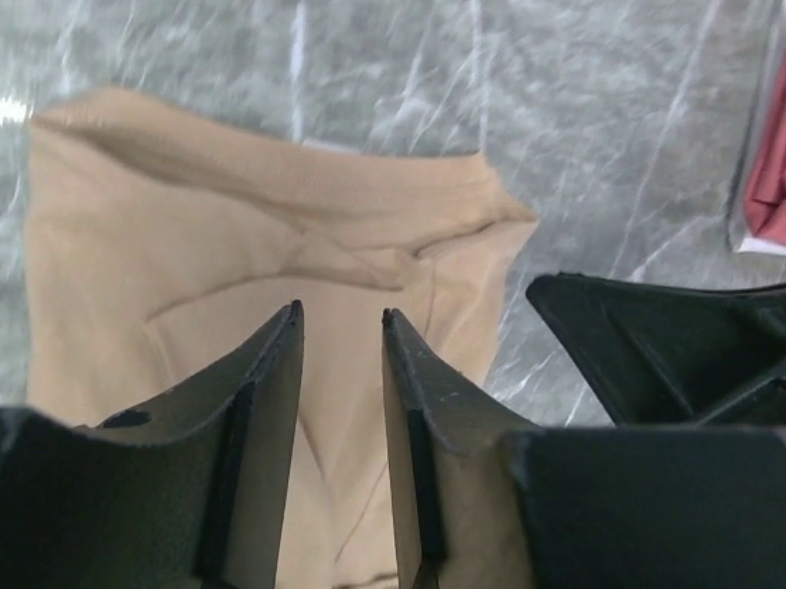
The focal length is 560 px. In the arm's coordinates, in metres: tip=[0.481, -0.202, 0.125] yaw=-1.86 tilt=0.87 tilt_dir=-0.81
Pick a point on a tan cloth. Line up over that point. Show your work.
Tan cloth: at (178, 225)
Spot straight below the gripper: (229, 260)
Gap right in the picture ~ -0.021 m
Gap up in the picture ~ 0.017 m
Picture right, in the arm's axes = (cos(yaw), sin(yaw)) = (cos(-1.86), sin(-1.86)) = (-0.285, -0.958)
Picture up, in the arm's axes = (-sin(yaw), cos(yaw)) = (0.958, -0.285)
Move = gap right * picture right + gap up * picture up = -0.021 * (-0.285, -0.958) + 0.017 * (0.958, -0.285) = (0.022, 0.015) m
New position = tip + move = (0.481, -0.202) + (0.022, 0.015) = (0.503, -0.187) m
Length of the move = sqrt(0.022**2 + 0.015**2) = 0.027 m
Already lined up (within 0.02 m)? 0.027 >= 0.02, so no
